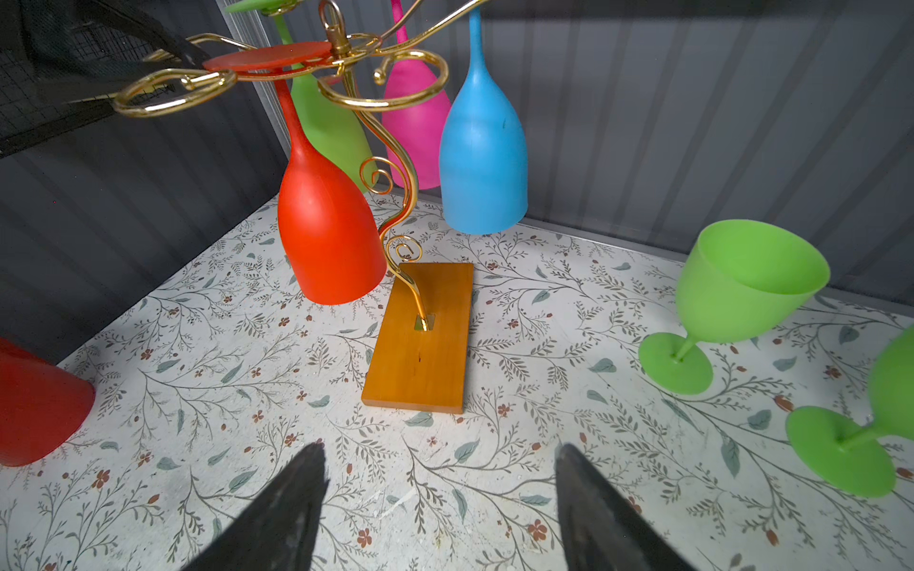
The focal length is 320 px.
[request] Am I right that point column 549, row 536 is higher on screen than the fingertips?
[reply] no
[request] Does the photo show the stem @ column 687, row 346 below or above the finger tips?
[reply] above
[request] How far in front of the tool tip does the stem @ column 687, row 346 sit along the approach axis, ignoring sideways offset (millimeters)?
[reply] approximately 226 mm
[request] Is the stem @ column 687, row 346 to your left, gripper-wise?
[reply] no
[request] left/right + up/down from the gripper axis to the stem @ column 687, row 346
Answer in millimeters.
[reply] right 269 mm; down 131 mm
